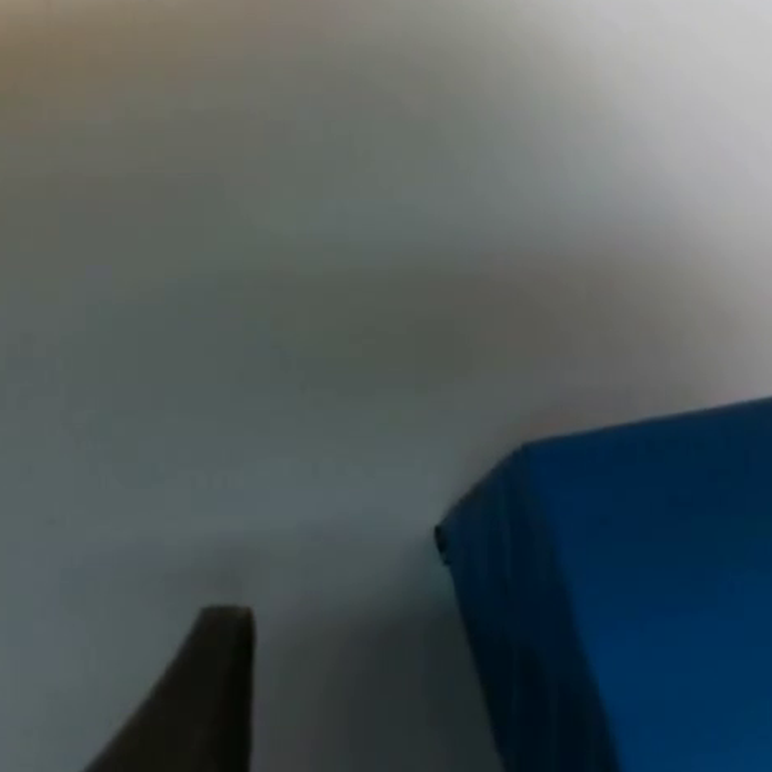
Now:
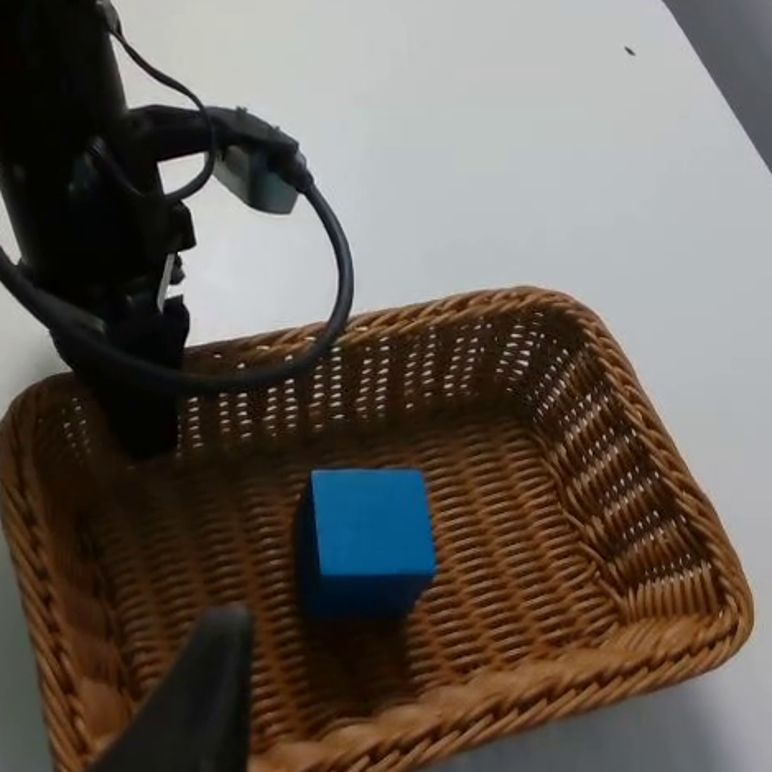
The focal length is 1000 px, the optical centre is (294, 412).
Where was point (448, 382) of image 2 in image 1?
out of view
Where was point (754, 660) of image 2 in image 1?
out of view
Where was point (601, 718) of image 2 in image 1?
out of view
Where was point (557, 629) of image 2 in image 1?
out of view
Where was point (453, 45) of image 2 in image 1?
out of view
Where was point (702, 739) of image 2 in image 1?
out of view
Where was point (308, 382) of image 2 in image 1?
out of view
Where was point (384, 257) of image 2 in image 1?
out of view
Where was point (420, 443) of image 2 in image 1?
out of view
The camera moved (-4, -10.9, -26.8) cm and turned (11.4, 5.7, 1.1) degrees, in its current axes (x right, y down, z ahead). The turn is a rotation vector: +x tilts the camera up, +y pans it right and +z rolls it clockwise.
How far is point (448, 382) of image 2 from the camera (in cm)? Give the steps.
Match in image 1: out of view, so can't triangulate
Depth by eye ≈ 52.6 cm
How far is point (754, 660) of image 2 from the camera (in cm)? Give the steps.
Match in image 1: out of view, so can't triangulate
Depth by eye ≈ 50.2 cm
